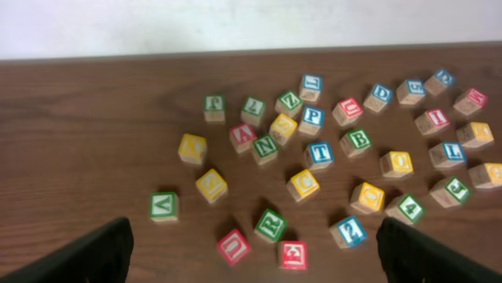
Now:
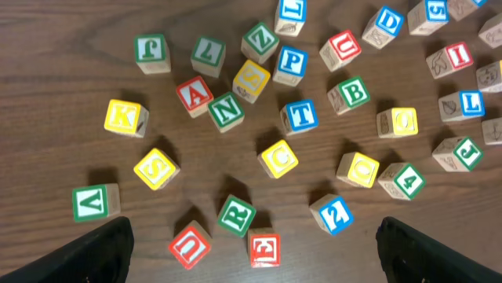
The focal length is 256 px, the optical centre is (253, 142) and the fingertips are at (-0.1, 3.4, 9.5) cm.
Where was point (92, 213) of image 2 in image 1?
[163, 212]
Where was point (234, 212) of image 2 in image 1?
[269, 221]
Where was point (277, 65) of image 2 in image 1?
[301, 118]
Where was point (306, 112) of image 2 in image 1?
[324, 151]
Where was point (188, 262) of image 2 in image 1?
[231, 259]
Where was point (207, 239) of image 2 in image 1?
[247, 242]
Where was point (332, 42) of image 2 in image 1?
[341, 104]
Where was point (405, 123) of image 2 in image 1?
[401, 163]
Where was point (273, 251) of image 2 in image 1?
[300, 256]
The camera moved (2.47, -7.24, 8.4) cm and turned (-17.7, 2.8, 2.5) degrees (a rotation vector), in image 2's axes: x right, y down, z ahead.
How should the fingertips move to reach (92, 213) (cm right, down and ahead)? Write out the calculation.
Match in image 1: (163, 212)
Lens distortion: small
Corrected for the turn = (163, 212) rotated by (17.7, -2.8, -2.5) degrees = (154, 136)
Disparity in y = 136 − 213 = -77 px
Pixels from centre = 136 − 142 = -6 px
Depth = (focal length × move down − pixels from centre × move ahead) / disparity = (256 × (-7.24) − (-6) × 8.4) / (-77) = (-1853.44 − (-50.4)) / (-77) = -1803.04 / (-77) = 23.4 cm
Right of the camera = (x − centre x) × depth / focal length = (92 − 253) × 23.4 / 256 = -14.7 cm
Down from the camera = (y − centre y) × depth / focal length = (213 − 142) × 23.4 / 256 = 6.5 cm
From the fingertips = (right, down, depth) − fingertips = (-14.7, 6.5, 23.4) − (-0.1, 3.4, 9.5) = (-14.6, 3.1, 13.9) cm
Is that point where the fingertips would close? no
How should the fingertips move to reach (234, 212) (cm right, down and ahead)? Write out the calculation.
Match in image 1: (269, 221)
Lens distortion: small
Corrected for the turn = (269, 221) rotated by (17.7, -2.8, -2.5) degrees = (258, 139)
Disparity in y = 139 − 212 = -73 px
Pixels from centre = 139 − 142 = -3 px
Depth = (focal length × move down − pixels from centre × move ahead) / disparity = (256 × (-7.24) − (-3) × 8.4) / (-73) = (-1853.44 − (-25.2)) / (-73) = -1828.24 / (-73) = 25.0 cm
Right of the camera = (x − centre x) × depth / focal length = (234 − 253) × 25.0 / 256 = -1.9 cm
Down from the camera = (y − centre y) × depth / focal length = (212 − 142) × 25.0 / 256 = 6.8 cm
From the fingertips = (right, down, depth) − fingertips = (-1.9, 6.8, 25.0) − (-0.1, 3.4, 9.5) = (-1.8, 3.4, 15.5) cm
Is that point where the fingertips would close? no
